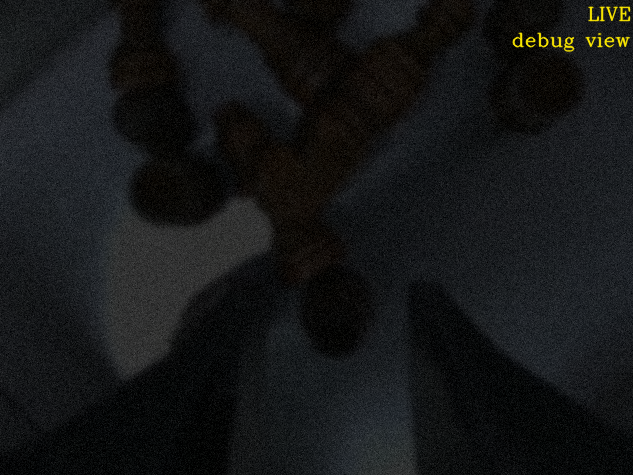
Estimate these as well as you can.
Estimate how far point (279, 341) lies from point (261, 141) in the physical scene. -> Somewhere around 47 mm.
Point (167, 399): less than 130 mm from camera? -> Yes
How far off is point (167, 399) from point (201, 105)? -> approx 118 mm
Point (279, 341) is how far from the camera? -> Close to 203 mm.
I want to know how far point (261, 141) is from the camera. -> 189 mm or so.
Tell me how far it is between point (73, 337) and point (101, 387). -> It comes to 13 mm.
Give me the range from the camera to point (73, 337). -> Maybe 205 mm.
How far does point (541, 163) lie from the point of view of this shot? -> Roughly 198 mm.
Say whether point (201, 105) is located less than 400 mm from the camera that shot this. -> Yes
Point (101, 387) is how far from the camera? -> It's 206 mm away.
